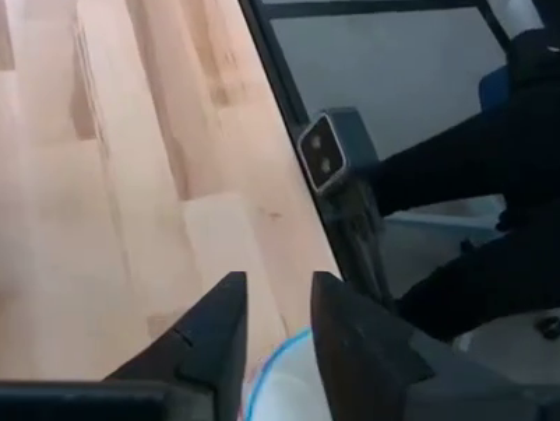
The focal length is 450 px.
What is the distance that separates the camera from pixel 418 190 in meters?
0.797

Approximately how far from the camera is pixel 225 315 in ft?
0.258

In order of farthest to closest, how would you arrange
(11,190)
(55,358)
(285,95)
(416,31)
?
(416,31) → (285,95) → (11,190) → (55,358)

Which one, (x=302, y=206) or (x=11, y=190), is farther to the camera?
(x=302, y=206)

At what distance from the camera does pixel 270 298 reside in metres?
0.296

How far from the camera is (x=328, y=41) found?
1625mm

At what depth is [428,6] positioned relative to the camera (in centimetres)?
188.3

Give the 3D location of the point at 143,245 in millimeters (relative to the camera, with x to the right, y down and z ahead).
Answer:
(-88, 22, 283)

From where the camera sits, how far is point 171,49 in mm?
348

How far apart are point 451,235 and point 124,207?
1251 millimetres

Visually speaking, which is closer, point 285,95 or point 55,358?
point 55,358

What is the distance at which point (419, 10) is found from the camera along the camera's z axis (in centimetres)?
186.2

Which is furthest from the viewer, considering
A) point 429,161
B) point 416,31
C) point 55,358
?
point 416,31

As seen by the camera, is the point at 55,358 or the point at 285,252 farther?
the point at 285,252

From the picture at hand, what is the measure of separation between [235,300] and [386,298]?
25.0 cm

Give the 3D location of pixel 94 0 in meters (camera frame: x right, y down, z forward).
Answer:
(-0.146, -0.165, 0.345)

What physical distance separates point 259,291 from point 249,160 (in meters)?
0.097

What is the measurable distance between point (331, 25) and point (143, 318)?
160.2cm

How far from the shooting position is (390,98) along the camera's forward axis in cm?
161.1

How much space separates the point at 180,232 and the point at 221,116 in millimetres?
98

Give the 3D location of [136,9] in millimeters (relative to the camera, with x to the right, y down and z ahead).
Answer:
(-115, -161, 353)

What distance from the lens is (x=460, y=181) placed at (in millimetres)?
761

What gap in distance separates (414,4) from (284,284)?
73.50 inches
